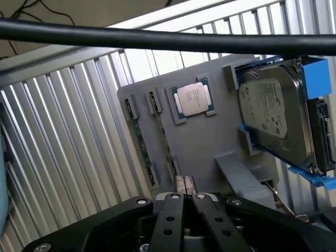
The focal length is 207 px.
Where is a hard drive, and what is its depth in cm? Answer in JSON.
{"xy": [277, 115], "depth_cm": 20.2}
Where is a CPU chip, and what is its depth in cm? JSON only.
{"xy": [193, 98], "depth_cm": 29.4}
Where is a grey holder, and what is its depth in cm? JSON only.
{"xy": [202, 147], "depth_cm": 32.2}
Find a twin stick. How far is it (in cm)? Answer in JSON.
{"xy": [140, 143], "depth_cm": 30.7}
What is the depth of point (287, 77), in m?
0.169
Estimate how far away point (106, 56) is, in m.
0.306
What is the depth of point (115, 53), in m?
0.304
